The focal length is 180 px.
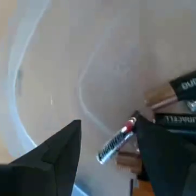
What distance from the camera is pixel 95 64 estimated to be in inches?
6.17

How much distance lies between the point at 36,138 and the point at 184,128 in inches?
4.48

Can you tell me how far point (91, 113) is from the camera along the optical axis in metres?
0.14

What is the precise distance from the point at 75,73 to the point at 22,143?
0.07m

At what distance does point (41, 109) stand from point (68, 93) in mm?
28

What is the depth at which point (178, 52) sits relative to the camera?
14.7cm

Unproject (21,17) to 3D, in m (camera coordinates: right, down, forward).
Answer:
(-0.083, -0.088, 0.191)

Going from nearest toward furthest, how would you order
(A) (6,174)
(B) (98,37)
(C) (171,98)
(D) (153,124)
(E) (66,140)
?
1. (A) (6,174)
2. (E) (66,140)
3. (D) (153,124)
4. (C) (171,98)
5. (B) (98,37)

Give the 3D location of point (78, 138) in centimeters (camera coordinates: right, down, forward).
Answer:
(-1.0, 2.0, 9.1)

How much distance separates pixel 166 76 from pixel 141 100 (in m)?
0.03

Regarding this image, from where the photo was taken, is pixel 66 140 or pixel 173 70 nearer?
pixel 66 140

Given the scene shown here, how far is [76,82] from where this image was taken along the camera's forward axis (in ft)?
0.51

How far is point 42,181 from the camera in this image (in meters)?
0.05

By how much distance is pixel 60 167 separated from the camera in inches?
2.40

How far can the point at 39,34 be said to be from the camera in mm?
179

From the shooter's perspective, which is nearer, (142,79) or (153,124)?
(153,124)

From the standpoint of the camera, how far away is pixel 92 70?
15.6 centimetres
